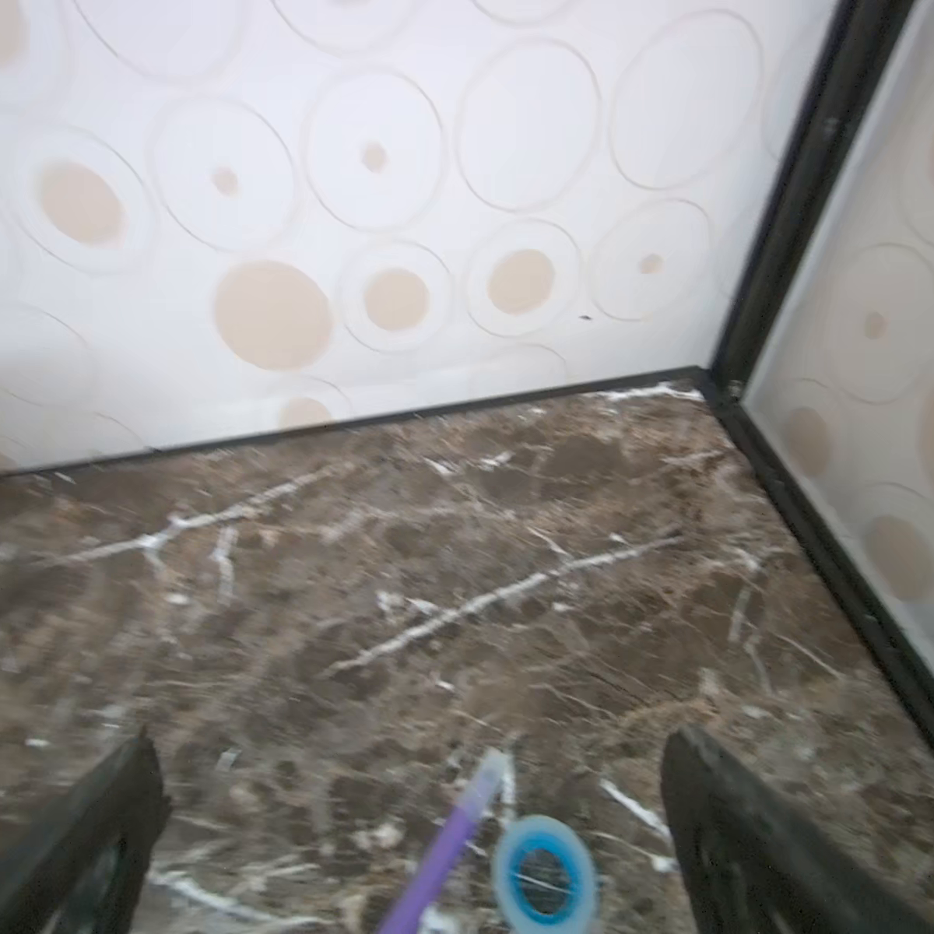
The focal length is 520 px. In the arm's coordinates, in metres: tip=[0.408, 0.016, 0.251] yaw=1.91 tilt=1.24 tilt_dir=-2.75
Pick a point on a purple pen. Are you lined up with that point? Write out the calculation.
Purple pen: pixel (445, 842)
Going straight down, the gripper lands at: (476, 921)
Gap right in the image: about -0.014 m
Gap up in the image: about 0.029 m
Image right, in the arm's axes = (cos(yaw), sin(yaw)) = (cos(1.91), sin(1.91)) = (-0.333, 0.943)
Image up, in the arm's axes = (-sin(yaw), cos(yaw)) = (-0.943, -0.333)
Move = gap right * image right + gap up * image up = -0.014 * (-0.333, 0.943) + 0.029 * (-0.943, -0.333) = (-0.023, -0.023) m
New position = tip + move = (0.408, 0.016) + (-0.023, -0.023) = (0.385, -0.007) m
Length of the move = sqrt((-0.023)^2 + (-0.023)^2) = 0.033 m
Lined up (within 0.02 m)? 0.033 >= 0.02, so no
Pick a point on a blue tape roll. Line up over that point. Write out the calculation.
Blue tape roll: pixel (546, 869)
Going straight down, the gripper lands at: (476, 921)
Gap right in the image: about 0.037 m
Gap up in the image: about 0.019 m
Image right, in the arm's axes = (cos(yaw), sin(yaw)) = (cos(1.91), sin(1.91)) = (-0.333, 0.943)
Image up, in the arm's axes = (-sin(yaw), cos(yaw)) = (-0.943, -0.333)
Move = gap right * image right + gap up * image up = 0.037 * (-0.333, 0.943) + 0.019 * (-0.943, -0.333) = (-0.030, 0.029) m
New position = tip + move = (0.408, 0.016) + (-0.030, 0.029) = (0.378, 0.045) m
Length of the move = sqrt((-0.030)^2 + 0.029^2) = 0.042 m
Lined up before the move (within 0.02 m)? 0.042 >= 0.02, so no
